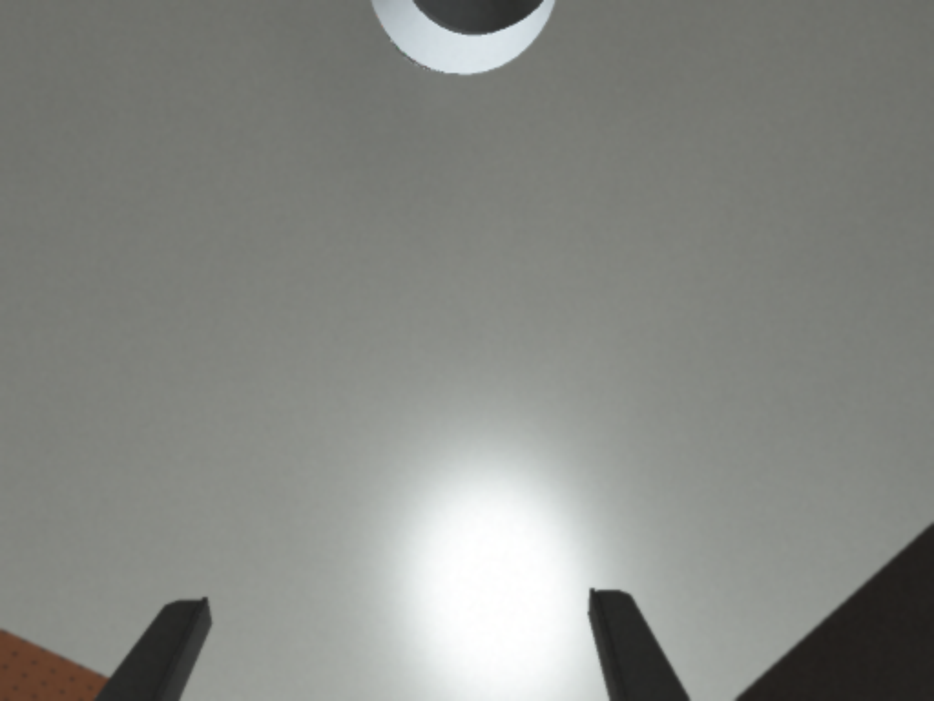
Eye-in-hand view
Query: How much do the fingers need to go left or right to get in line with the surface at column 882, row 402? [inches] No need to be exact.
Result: 8in to the right
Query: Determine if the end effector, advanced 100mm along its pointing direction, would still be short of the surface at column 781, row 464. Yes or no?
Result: yes
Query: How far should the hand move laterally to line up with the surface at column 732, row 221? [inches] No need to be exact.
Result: 5in to the right
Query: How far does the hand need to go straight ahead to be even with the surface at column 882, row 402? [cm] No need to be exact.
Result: 19cm
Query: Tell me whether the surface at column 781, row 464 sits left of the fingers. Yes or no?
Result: no
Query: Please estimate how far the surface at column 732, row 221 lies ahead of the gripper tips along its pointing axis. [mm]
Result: 184mm
